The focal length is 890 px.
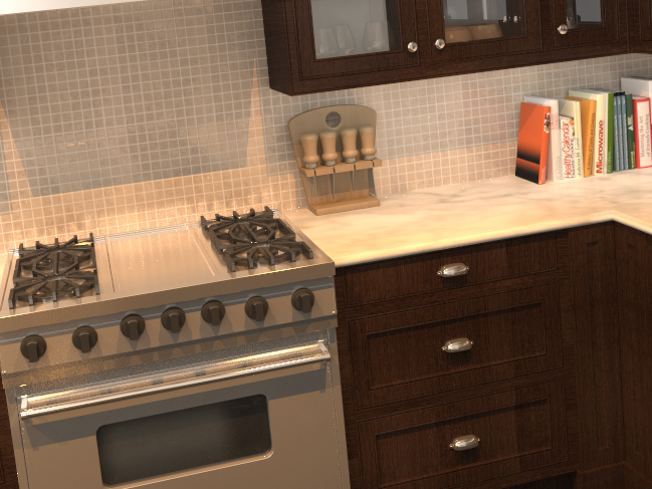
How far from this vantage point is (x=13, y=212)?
2.85 meters

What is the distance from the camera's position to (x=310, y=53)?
106 inches

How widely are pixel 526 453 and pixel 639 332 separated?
51 centimetres

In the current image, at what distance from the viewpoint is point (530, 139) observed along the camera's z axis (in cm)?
317

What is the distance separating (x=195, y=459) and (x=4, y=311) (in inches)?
27.0

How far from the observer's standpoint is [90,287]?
2434 mm

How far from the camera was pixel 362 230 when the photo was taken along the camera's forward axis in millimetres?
2772

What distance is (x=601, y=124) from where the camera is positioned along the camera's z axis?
124 inches

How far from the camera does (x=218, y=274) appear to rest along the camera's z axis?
2448 millimetres

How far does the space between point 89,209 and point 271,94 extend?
72 centimetres

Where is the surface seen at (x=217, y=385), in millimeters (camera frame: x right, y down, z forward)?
(-302, 384, 2523)

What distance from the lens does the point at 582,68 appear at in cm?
329

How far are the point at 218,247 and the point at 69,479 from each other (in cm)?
74

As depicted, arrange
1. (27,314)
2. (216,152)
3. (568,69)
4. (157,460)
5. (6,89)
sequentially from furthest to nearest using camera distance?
(568,69), (216,152), (6,89), (157,460), (27,314)

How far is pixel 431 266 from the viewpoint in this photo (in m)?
2.64

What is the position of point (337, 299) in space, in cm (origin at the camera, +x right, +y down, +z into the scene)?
(3, 15, 258)

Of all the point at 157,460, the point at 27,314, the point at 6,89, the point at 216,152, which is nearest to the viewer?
the point at 27,314

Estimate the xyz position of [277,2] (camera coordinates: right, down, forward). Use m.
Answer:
(-0.15, -0.75, 2.67)

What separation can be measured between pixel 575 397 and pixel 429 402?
48 centimetres

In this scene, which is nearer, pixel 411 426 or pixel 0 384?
pixel 0 384

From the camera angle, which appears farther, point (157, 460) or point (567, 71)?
point (567, 71)

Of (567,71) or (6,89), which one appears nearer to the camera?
(6,89)

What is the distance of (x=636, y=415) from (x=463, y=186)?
36.0 inches
